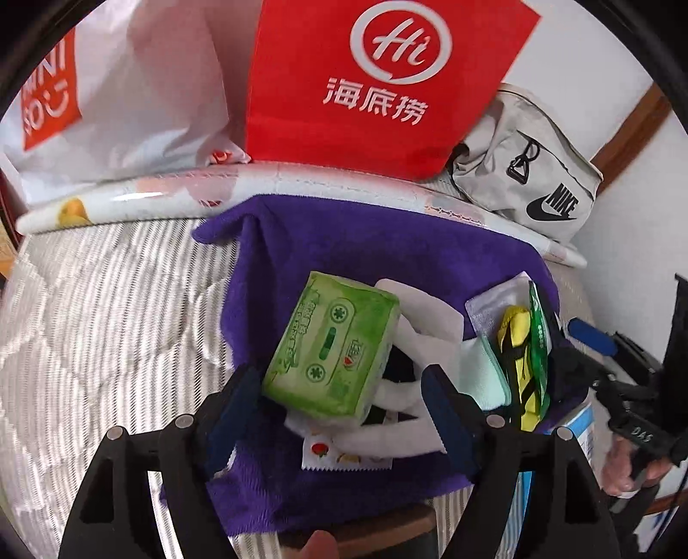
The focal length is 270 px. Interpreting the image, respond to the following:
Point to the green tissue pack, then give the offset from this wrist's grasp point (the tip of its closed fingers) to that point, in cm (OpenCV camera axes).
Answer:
(333, 353), offset (-0.3, -0.8, -0.4)

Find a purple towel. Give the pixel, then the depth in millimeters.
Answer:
[301, 245], 192 millimeters

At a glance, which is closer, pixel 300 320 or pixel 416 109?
pixel 300 320

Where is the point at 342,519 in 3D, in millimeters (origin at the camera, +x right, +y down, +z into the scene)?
(1, 109, 97)

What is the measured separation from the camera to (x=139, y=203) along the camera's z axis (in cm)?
15.1

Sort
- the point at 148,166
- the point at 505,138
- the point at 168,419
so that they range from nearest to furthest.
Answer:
1. the point at 168,419
2. the point at 148,166
3. the point at 505,138

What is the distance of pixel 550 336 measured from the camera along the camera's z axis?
0.204m

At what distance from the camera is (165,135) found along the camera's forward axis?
141 mm

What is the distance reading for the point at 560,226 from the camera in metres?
0.300

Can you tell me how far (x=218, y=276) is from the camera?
0.581 feet

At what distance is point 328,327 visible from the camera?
131 mm

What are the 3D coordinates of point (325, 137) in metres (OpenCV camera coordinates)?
(-0.014, -0.155, 0.220)

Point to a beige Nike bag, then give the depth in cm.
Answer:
(529,172), 24.3 cm

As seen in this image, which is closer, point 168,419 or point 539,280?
point 168,419

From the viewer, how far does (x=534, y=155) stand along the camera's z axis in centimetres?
22.9

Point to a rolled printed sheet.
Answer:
[172, 194]

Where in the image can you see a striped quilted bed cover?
(108, 310)

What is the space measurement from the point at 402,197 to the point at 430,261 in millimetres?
63

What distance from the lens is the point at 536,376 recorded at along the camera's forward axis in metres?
0.182

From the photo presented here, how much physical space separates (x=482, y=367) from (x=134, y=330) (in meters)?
0.257

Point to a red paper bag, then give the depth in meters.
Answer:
(379, 86), 0.171 meters

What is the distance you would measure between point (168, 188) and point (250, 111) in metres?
0.103

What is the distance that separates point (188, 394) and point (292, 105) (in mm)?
241
